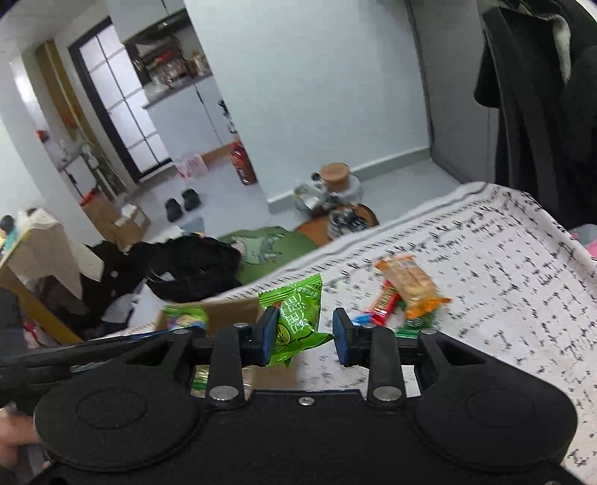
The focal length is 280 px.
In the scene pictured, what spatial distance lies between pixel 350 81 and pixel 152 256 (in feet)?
4.274

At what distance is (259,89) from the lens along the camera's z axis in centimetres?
105.8

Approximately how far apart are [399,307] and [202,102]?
7.673 feet

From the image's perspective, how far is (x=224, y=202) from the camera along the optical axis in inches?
65.97

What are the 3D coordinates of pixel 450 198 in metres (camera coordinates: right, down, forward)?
(0.248, -0.082, 0.429)

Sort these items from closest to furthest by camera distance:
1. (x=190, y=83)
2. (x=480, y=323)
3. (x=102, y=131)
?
1. (x=480, y=323)
2. (x=190, y=83)
3. (x=102, y=131)

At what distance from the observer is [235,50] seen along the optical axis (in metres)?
0.923

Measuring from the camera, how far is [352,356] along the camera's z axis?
0.091 meters

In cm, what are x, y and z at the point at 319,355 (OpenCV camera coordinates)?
(1.5, 13.2, 31.7)

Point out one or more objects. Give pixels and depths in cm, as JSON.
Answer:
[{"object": "green snack packet", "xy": [297, 319], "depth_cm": 13.6}, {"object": "patterned tablecloth", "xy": [504, 269], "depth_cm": 29.5}]

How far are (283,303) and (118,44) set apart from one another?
323.6 centimetres

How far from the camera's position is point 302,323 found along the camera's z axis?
0.441 ft

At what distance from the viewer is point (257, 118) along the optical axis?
1.143 m

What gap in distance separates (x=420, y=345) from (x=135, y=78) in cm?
317.7

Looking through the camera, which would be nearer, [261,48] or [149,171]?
[261,48]

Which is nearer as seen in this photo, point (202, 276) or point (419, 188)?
point (202, 276)

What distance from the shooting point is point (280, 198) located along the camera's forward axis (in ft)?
4.533

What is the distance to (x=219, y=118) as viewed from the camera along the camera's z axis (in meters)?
2.136
